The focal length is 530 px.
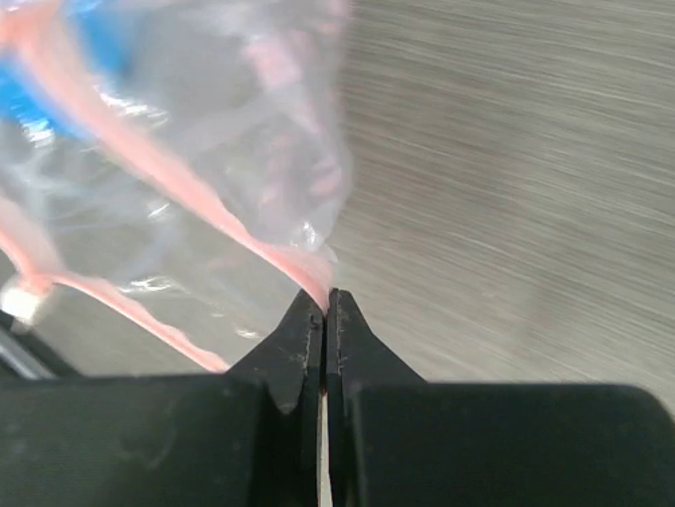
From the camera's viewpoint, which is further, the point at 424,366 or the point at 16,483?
the point at 424,366

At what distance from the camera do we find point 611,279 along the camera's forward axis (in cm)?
33.1

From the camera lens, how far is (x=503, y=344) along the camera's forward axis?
359 mm

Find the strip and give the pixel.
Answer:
(248,238)

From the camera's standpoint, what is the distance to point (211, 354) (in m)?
0.474

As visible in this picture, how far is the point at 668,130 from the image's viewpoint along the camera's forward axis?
32.0cm

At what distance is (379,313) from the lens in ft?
1.316

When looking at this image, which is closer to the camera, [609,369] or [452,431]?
[452,431]

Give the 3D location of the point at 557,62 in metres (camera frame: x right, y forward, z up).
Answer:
(0.149, 0.351, 0.130)

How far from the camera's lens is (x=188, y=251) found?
0.496m

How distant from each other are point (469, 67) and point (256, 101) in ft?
0.601

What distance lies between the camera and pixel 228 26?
46.7 cm

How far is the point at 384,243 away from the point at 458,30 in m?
0.168

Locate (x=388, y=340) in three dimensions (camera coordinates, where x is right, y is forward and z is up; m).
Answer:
(0.038, 0.397, -0.065)

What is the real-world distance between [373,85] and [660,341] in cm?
26.8

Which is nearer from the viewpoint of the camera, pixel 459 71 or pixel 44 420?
pixel 44 420

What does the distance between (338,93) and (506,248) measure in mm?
184

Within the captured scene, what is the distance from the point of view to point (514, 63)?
1.194 ft
